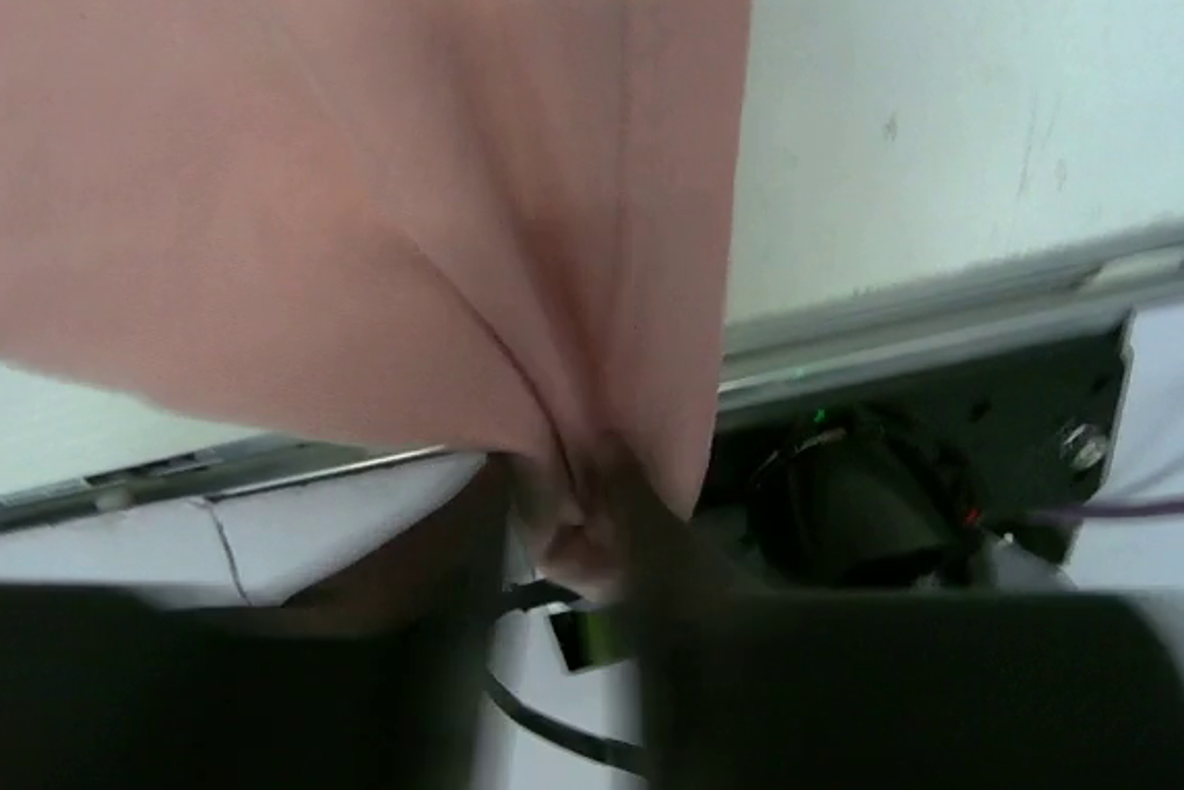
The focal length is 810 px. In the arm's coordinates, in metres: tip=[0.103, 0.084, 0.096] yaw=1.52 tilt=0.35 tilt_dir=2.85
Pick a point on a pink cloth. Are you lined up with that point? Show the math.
Pink cloth: pixel (333, 145)
Spot straight below the gripper: (558, 323)
Gap right in the picture: about -0.052 m
Gap up in the picture: about 0.034 m
Picture right, in the arm's axes = (cos(yaw), sin(yaw)) = (cos(1.52), sin(1.52)) = (0.051, 0.999)
Picture up, in the arm's axes = (-sin(yaw), cos(yaw)) = (-0.999, 0.051)
Move = gap right * picture right + gap up * picture up = -0.052 * (0.051, 0.999) + 0.034 * (-0.999, 0.051) = (-0.037, -0.050) m
Target = tip + move = (0.103, 0.084) + (-0.037, -0.050) = (0.066, 0.034) m
Distance to move = sqrt((-0.037)^2 + (-0.050)^2) = 0.062 m
Lined up (within 0.02 m)? 0.062 >= 0.02, so no
